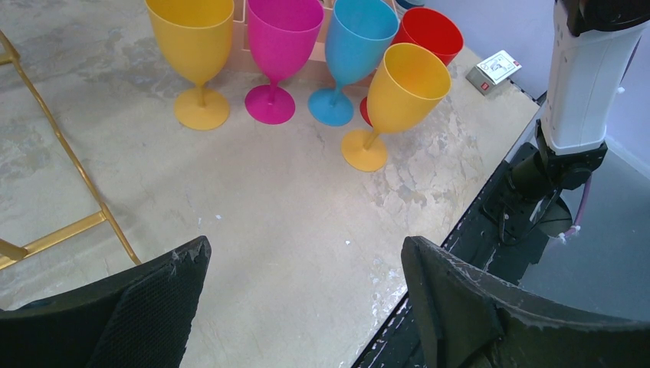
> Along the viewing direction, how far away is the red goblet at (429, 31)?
435 mm
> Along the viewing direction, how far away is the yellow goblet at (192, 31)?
308 mm
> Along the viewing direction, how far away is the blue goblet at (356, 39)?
367 mm
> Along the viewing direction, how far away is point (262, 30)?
342 mm
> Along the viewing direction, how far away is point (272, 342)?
353 mm
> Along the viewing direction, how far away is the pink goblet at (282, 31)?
336 mm
